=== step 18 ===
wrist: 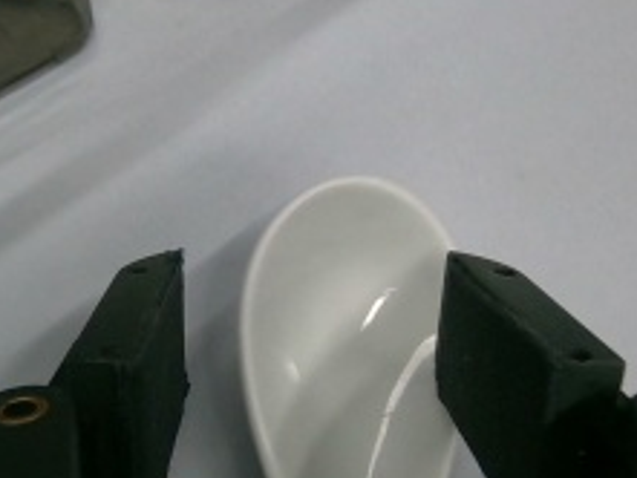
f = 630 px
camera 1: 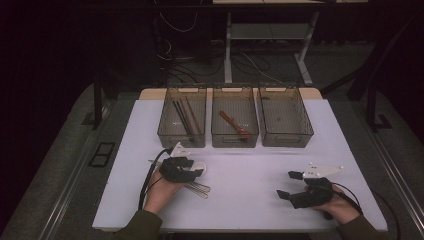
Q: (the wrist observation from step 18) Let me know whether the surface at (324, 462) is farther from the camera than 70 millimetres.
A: Yep
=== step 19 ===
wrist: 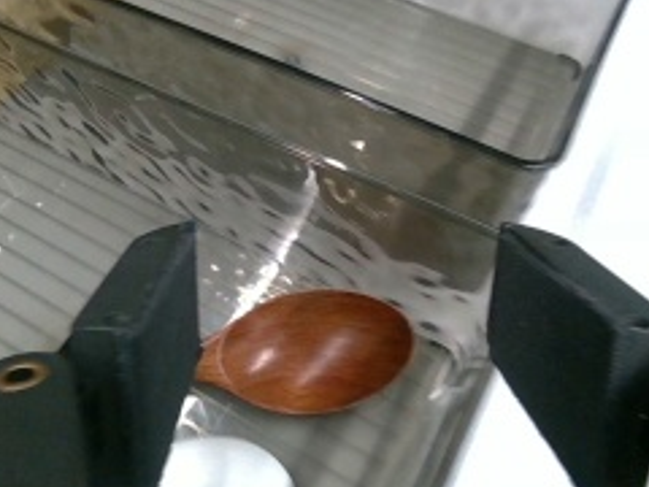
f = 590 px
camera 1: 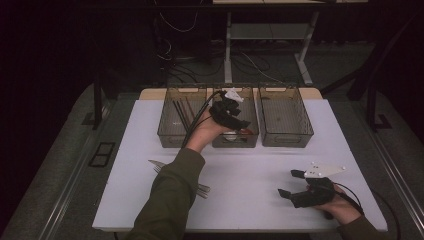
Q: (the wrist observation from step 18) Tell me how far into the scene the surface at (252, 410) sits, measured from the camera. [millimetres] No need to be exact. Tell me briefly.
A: Somewhere near 92 millimetres.
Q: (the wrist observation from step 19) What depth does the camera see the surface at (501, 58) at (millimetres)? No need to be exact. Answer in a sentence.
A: Its depth is about 302 millimetres.
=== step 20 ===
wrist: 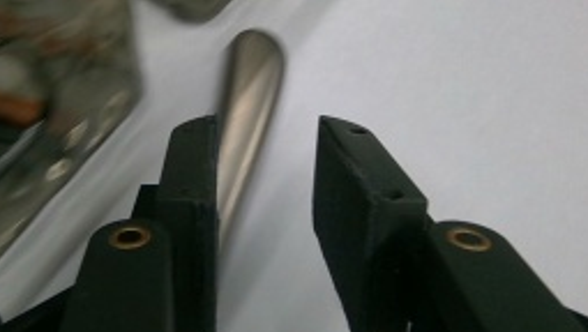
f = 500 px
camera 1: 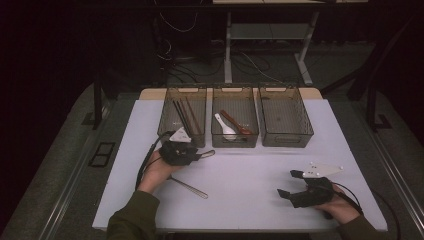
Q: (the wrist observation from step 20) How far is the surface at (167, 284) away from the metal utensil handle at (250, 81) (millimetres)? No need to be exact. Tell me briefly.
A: Approximately 103 millimetres.
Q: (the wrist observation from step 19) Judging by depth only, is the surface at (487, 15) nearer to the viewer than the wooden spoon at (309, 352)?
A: Nope
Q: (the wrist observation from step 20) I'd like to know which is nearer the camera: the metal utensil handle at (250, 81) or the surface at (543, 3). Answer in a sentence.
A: Pretty sure it's the metal utensil handle at (250, 81).
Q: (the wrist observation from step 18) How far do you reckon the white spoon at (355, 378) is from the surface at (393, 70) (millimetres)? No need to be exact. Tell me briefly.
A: roughly 86 millimetres
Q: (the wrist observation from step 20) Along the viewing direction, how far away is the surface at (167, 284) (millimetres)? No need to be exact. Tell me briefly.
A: Close to 60 millimetres.
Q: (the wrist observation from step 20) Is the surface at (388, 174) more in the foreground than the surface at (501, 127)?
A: Yep
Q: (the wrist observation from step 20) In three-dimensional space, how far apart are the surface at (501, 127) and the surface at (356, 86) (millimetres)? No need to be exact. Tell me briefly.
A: Estimated: 46 millimetres.
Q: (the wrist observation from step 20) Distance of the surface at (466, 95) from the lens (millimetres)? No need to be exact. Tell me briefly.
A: Somewhere near 169 millimetres.
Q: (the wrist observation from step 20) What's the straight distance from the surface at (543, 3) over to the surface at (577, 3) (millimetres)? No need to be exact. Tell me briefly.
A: 13 millimetres
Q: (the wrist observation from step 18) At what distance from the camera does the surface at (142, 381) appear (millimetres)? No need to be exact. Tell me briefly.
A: Maybe 67 millimetres.
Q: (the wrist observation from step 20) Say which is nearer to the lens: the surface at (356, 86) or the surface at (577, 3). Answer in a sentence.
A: The nearer one is the surface at (356, 86).
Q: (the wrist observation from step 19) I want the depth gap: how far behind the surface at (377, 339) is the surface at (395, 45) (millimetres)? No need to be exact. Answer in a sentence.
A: It's 108 millimetres farther away.
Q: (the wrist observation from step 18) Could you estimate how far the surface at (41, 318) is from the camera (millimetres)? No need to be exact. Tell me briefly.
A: Depth: 111 millimetres.
